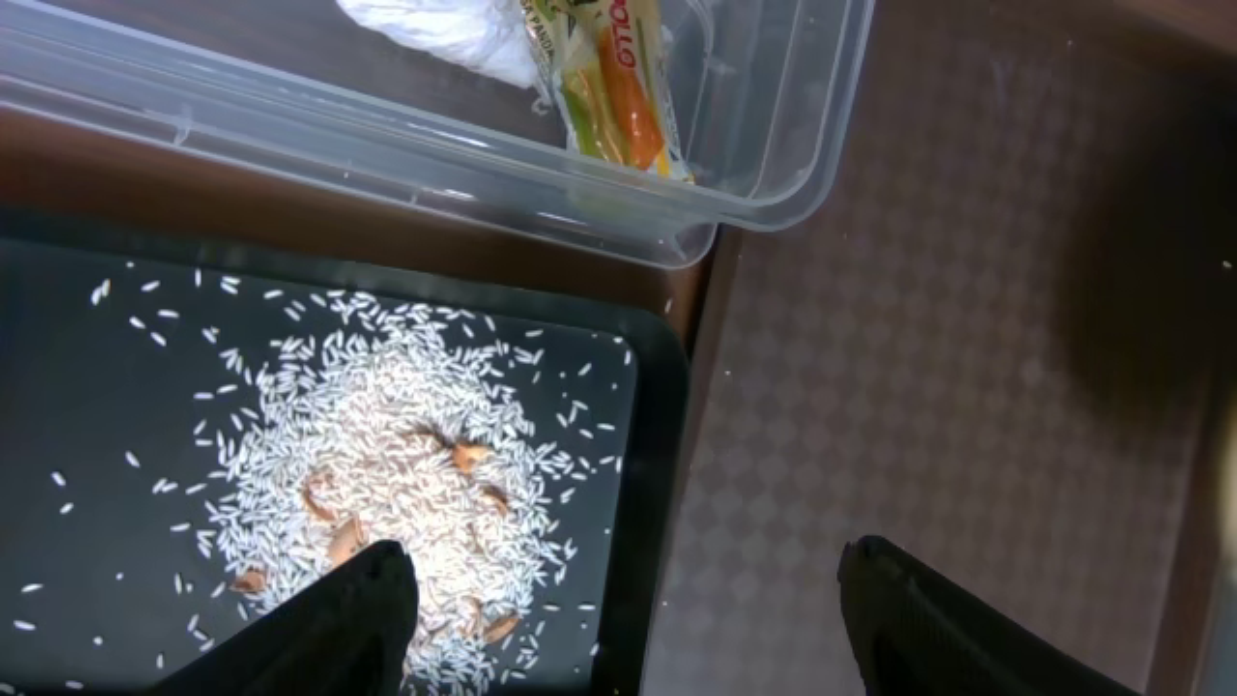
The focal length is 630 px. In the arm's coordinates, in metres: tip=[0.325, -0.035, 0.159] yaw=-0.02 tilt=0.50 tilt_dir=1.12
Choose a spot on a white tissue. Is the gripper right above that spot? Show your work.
White tissue: pixel (449, 35)
Where the gripper would land: (528, 430)
Error right in the picture: about -0.032 m
Error up in the picture: about 0.142 m
Picture right, in the arm's axes = (cos(yaw), sin(yaw)) = (cos(-0.02), sin(-0.02)) = (1.000, -0.020)
Picture up, in the arm's axes = (-sin(yaw), cos(yaw)) = (0.020, 1.000)
Move = error right * picture right + error up * picture up = -0.032 * (1.000, -0.020) + 0.142 * (0.020, 1.000) = (-0.029, 0.143) m
Target = tip + move = (0.325, -0.035) + (-0.029, 0.143) = (0.296, 0.108) m
Distance to move = sqrt((-0.029)^2 + 0.143^2) = 0.146 m
Lined up (within 0.02 m)? 0.146 >= 0.02, so no
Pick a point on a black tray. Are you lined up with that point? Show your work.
Black tray: pixel (91, 377)
Where the gripper would land: (528, 430)
Error right in the picture: about -0.155 m
Error up in the picture: about 0.020 m
Picture right, in the arm's axes = (cos(yaw), sin(yaw)) = (cos(-0.02), sin(-0.02)) = (1.000, -0.020)
Picture up, in the arm's axes = (-sin(yaw), cos(yaw)) = (0.020, 1.000)
Move = error right * picture right + error up * picture up = -0.155 * (1.000, -0.020) + 0.020 * (0.020, 1.000) = (-0.155, 0.023) m
Target = tip + move = (0.325, -0.035) + (-0.155, 0.023) = (0.170, -0.012) m
Distance to move = sqrt((-0.155)^2 + 0.023^2) = 0.157 m
Lined up (within 0.02 m)? 0.157 >= 0.02, so no
